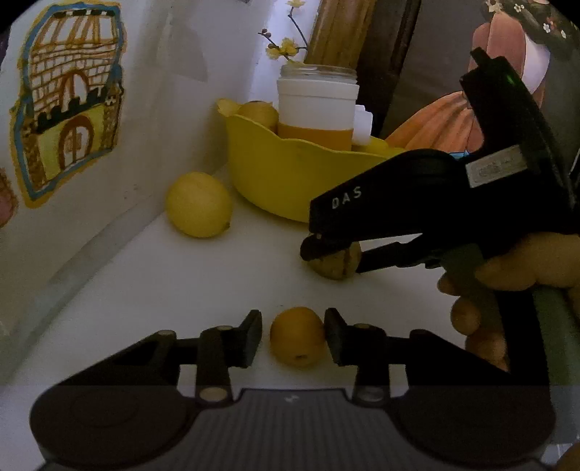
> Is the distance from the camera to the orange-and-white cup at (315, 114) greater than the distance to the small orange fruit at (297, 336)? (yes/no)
Yes.
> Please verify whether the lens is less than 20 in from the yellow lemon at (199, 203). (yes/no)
Yes.
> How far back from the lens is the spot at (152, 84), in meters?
0.150
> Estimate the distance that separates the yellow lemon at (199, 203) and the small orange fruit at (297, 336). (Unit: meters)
0.130
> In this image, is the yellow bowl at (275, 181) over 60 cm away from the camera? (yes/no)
No.
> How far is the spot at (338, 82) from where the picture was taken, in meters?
0.220
